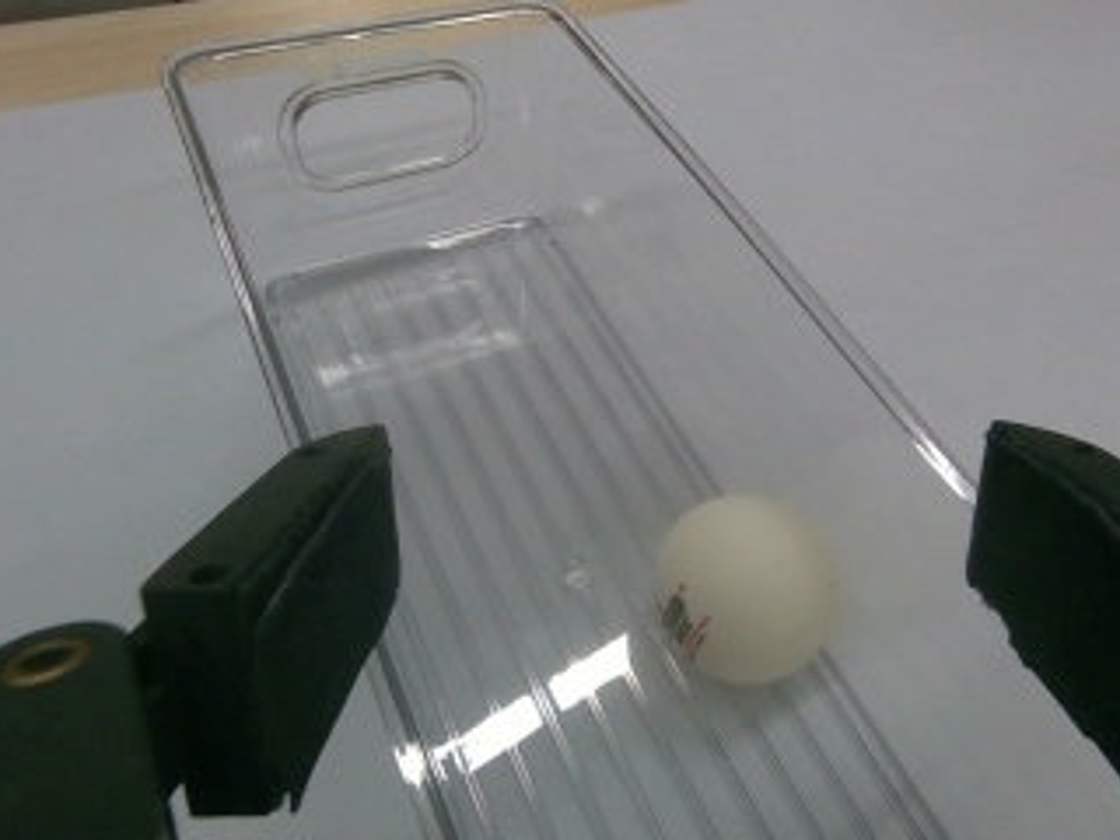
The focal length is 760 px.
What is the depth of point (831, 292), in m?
0.253
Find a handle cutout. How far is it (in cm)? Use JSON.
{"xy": [379, 131], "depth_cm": 27.2}
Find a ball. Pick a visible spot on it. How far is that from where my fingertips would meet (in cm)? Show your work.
Where the fingertips would meet: pixel (678, 463), depth ~ 11.2 cm
Ball: pixel (743, 582), depth ~ 15.0 cm
Forward = object depth - fingertip depth = 15.0 - 11.2 = 3.8 cm
Right of the fingertips ~ 1.7 cm
Down from the fingertips ~ 2.6 cm
Total distance = sqrt(forward**2 + right**2 + down**2) = sqrt(3.8**2 + 1.7**2 + 2.6**2) = 4.9 cm
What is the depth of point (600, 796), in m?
0.160
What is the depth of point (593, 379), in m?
0.221
